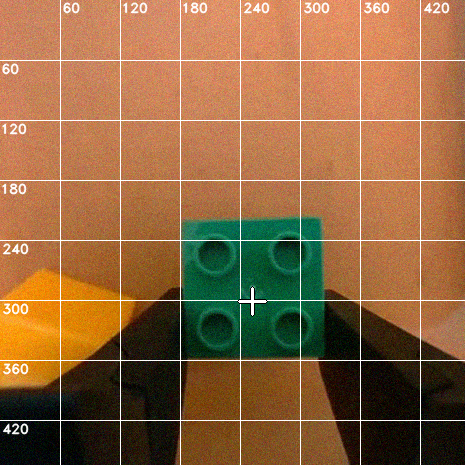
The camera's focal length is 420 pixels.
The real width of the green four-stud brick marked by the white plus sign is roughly 3.1 centimetres.
